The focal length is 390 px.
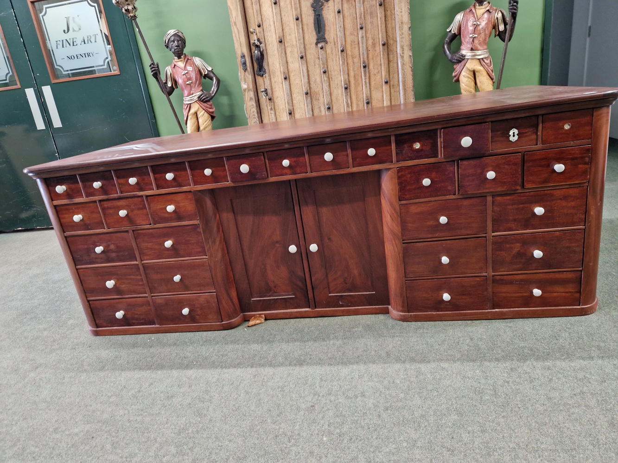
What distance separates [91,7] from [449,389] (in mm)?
4199

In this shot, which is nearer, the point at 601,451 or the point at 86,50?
the point at 601,451

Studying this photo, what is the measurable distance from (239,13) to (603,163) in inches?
116

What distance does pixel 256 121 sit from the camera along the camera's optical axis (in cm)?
357

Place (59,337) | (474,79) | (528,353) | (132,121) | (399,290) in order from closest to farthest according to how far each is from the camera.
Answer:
(528,353), (399,290), (59,337), (474,79), (132,121)

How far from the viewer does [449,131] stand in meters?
1.52

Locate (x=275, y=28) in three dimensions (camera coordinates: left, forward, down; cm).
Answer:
(29, 334, -174)

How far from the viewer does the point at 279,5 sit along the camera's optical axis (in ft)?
10.8

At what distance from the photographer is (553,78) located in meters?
3.35

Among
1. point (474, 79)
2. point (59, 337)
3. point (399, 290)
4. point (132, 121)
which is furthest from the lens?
point (132, 121)

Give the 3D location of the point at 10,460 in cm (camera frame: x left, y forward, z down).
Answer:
(103, 135, 79)

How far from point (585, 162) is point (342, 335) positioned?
1202 millimetres

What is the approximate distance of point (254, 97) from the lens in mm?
3500

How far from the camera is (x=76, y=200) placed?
1.85m

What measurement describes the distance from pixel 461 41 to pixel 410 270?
2.33 m

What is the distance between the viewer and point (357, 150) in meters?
1.61

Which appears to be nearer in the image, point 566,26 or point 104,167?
point 104,167

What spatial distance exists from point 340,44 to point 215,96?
1260mm

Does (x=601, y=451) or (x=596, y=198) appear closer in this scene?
(x=601, y=451)

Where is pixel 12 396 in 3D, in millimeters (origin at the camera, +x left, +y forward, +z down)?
(1278, 1688, 712)

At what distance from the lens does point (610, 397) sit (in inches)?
49.8

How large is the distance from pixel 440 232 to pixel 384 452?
0.90 meters

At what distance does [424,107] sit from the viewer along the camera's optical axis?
1888 millimetres
